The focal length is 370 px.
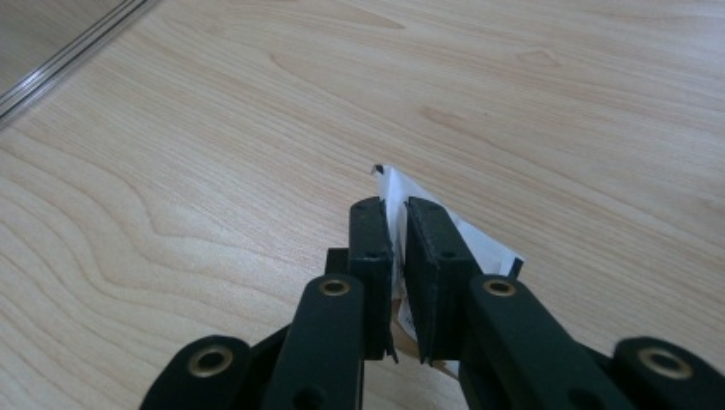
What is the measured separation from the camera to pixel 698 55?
7.11 inches

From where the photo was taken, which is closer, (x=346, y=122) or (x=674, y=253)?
(x=674, y=253)

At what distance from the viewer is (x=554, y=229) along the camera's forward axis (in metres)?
0.14

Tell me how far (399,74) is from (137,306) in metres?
0.15

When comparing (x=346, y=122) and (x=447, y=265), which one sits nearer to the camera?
(x=447, y=265)

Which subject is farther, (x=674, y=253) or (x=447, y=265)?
(x=674, y=253)

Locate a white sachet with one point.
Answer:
[484, 246]

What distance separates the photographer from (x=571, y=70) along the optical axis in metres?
0.18

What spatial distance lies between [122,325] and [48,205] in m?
0.07

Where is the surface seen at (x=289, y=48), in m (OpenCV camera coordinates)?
(-0.040, -0.086, 0.205)

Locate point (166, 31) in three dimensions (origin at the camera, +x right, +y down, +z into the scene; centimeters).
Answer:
(-11.7, -10.4, 22.1)

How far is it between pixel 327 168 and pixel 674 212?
0.14 m

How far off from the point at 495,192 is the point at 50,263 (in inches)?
7.19

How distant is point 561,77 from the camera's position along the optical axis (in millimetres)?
180

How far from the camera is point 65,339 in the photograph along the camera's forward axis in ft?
0.44

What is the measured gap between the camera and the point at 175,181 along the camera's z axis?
0.542ft

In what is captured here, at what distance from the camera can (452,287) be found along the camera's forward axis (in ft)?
0.24

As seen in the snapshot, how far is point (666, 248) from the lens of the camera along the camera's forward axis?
0.14 m
